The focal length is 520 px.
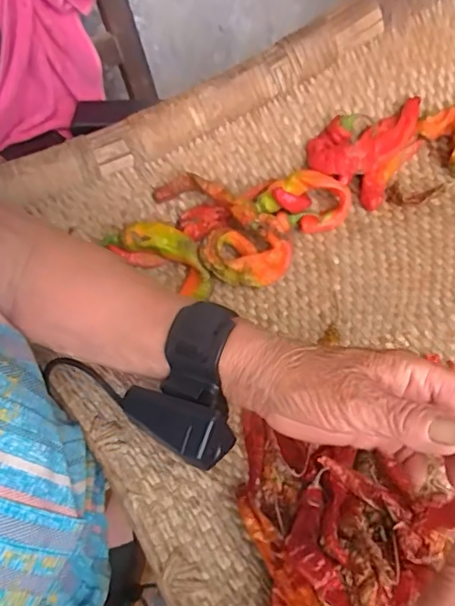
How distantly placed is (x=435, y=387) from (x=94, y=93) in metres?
0.615

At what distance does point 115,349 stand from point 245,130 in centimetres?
29.8

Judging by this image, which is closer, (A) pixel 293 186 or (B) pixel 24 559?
(B) pixel 24 559

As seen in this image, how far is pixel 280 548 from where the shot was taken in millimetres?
326

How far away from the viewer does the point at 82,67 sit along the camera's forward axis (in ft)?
2.292

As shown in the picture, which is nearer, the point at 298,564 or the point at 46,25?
the point at 298,564

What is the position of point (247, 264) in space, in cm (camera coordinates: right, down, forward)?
(2.0, -3.2, 46.9)

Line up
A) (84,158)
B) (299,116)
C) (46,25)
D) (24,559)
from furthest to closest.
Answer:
(46,25) > (299,116) > (84,158) > (24,559)

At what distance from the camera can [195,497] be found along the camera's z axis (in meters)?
0.355

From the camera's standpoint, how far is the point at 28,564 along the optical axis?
300 millimetres

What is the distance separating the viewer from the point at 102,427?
38.6 centimetres

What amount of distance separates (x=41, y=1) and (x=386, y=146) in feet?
1.405

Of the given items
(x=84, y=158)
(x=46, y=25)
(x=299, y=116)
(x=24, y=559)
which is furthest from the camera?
(x=46, y=25)

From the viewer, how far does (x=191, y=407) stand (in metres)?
0.298

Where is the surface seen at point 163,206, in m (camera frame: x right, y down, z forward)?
(-0.059, -0.090, 0.520)

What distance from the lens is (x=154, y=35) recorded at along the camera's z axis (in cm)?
90.7

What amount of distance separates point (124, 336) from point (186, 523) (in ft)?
0.438

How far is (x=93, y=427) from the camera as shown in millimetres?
387

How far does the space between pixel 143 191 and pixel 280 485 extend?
0.306 metres

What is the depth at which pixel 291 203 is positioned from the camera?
491 mm

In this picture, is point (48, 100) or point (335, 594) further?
point (48, 100)

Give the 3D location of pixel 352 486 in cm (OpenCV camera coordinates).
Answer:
(8.6, 12.6, 33.9)

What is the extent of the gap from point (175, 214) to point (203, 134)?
0.080m
